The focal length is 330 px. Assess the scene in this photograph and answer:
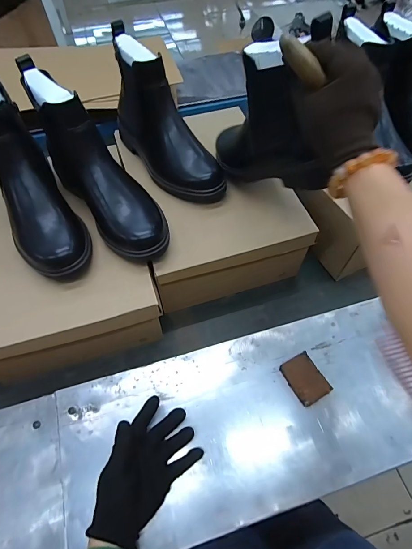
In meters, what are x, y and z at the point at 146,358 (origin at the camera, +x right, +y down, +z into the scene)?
(-0.095, 0.134, 0.528)

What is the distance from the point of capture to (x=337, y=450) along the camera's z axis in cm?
44.6

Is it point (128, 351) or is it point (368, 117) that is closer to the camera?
point (368, 117)

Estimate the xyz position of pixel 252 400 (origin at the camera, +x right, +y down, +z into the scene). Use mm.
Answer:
(67, 182, 476)

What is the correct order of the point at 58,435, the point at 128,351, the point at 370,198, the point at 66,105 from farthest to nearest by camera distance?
the point at 128,351, the point at 58,435, the point at 66,105, the point at 370,198

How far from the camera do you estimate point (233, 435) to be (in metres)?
0.454

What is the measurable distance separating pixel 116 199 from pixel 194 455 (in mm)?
353

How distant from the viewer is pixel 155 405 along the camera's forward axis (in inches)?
17.47

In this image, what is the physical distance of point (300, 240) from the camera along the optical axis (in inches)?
20.00

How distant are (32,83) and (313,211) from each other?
18.96 inches

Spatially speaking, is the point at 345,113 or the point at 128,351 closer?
the point at 345,113

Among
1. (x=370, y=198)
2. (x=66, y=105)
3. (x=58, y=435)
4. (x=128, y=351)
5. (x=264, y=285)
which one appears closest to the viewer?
(x=370, y=198)

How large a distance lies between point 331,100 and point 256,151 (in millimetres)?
154

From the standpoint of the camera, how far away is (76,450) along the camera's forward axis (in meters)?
0.444

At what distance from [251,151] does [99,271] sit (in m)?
0.273

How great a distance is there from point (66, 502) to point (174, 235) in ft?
1.250

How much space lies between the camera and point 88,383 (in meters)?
0.485

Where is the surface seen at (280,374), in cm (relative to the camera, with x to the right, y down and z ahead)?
(11.2, 15.0, 49.4)

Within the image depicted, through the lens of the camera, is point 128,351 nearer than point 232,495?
No

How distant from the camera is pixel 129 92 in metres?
0.513

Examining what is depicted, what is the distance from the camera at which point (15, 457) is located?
44.1 cm

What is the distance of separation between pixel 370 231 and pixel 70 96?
1.209ft

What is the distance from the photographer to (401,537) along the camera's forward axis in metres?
0.997
